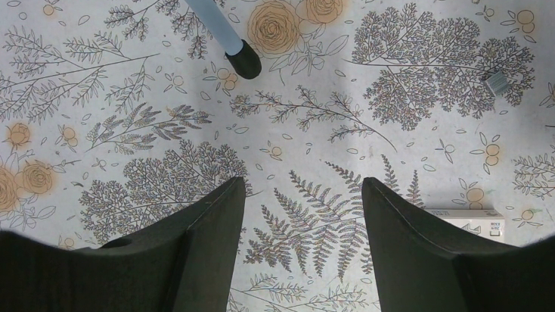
By how much should the gripper move forward to bring its tips level with the small white box at (481, 222)?
23 mm forward.
left shift needed to align gripper with the small white box at (481, 222)?
No
